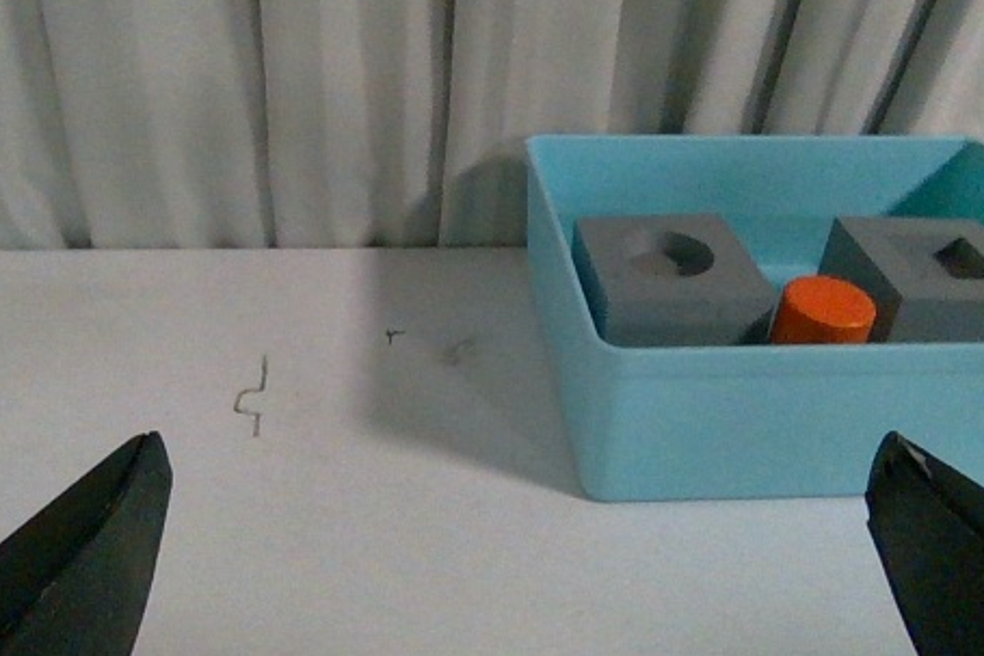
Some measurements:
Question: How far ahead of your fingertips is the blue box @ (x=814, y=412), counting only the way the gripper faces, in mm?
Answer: 236

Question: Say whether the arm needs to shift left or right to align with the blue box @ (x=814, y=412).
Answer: right

